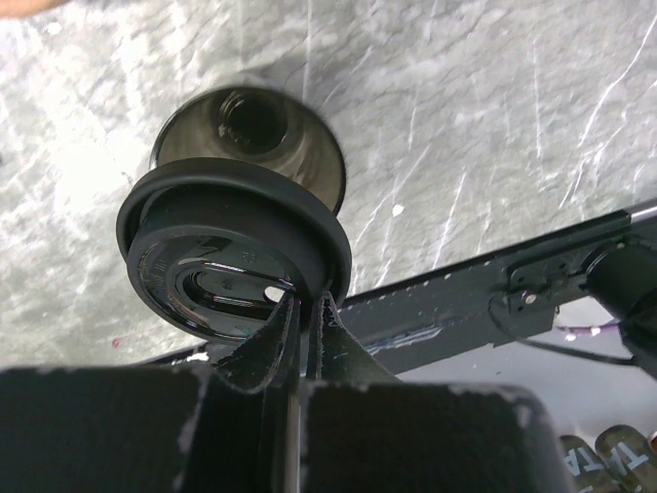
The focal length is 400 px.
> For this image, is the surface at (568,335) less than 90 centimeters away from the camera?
Yes
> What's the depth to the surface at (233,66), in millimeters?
241 millimeters
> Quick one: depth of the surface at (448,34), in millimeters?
249 millimeters
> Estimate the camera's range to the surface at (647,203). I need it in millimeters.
357 millimeters
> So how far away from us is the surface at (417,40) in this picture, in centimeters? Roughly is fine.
25 centimeters
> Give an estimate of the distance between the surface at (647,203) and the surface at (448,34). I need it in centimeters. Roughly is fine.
26 centimeters
